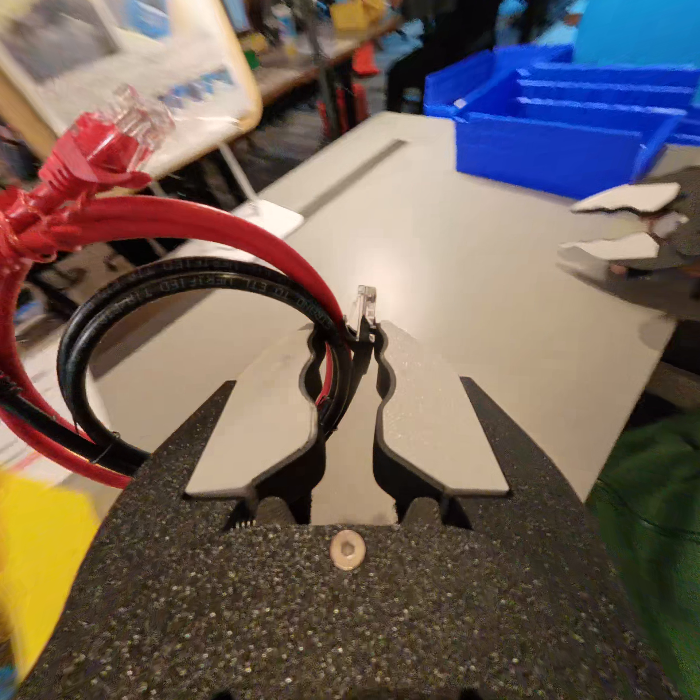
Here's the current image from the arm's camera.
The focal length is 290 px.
The camera sees the black boot near (x=364, y=336) at a depth of 4.9 in.
The distance from the camera to the yellow bin near (x=41, y=530) is 10.2 in.
The actual distance between pixel (x=78, y=556) and the black boot near (x=364, y=336) is close to 13.9 in.
Of the pair the table near (x=454, y=246) and pixel (x=691, y=648), the one farther out is the table near (x=454, y=246).
The segment joining the yellow bin near (x=41, y=530) and the table near (x=454, y=246) has a length of 23.0 in.
